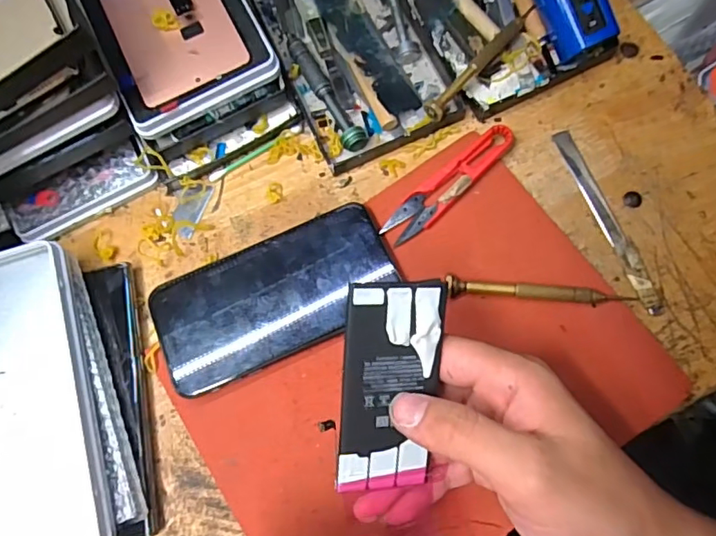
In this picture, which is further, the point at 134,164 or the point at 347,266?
the point at 134,164

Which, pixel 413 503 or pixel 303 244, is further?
pixel 303 244

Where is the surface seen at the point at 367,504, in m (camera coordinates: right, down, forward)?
(0.004, 0.111, 0.258)

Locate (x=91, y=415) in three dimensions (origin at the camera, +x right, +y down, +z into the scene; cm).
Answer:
(-15.1, 8.4, 31.2)

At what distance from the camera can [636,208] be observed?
0.341m

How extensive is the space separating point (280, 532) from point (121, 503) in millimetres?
89

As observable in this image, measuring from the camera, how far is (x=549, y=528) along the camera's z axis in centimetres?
20.8

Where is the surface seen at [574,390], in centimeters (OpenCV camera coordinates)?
(12.4, 7.0, 31.4)

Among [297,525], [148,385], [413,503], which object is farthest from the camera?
[148,385]

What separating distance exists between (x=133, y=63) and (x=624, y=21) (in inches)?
12.82

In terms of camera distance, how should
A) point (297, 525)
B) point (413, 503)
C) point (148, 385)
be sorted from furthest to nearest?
point (148, 385) → point (297, 525) → point (413, 503)

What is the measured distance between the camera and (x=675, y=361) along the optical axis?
1.037 ft

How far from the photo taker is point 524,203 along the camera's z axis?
0.348 metres

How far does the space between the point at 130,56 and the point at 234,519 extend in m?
0.291

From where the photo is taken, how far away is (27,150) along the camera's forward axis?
323 millimetres

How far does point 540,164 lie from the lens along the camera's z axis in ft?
1.167

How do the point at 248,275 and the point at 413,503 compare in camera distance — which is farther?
the point at 248,275

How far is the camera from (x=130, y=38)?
0.353 metres

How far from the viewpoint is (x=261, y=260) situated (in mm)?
339

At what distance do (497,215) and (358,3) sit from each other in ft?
0.600

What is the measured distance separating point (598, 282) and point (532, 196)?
67 millimetres

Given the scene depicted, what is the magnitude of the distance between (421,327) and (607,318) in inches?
5.70

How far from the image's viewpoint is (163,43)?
0.349 meters
